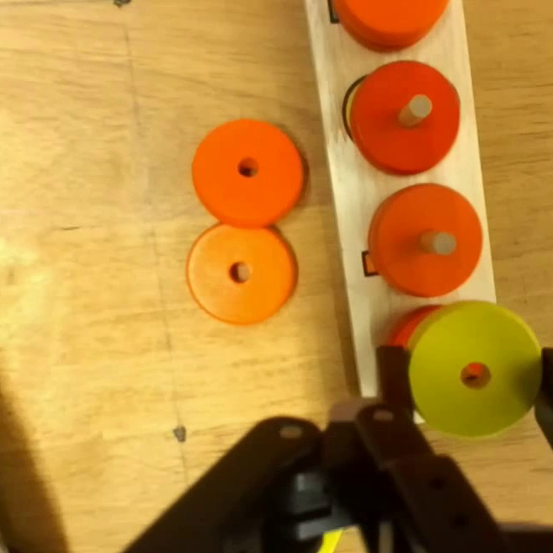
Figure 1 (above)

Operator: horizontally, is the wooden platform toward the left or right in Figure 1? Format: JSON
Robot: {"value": "left"}
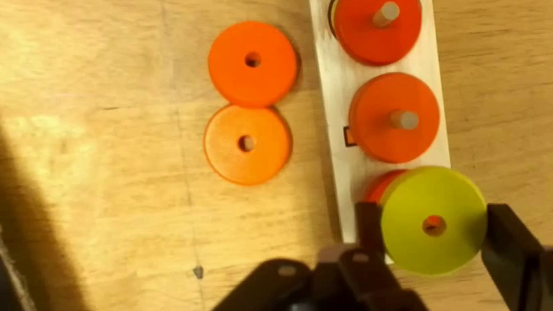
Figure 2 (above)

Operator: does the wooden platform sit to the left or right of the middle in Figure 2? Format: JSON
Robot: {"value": "left"}
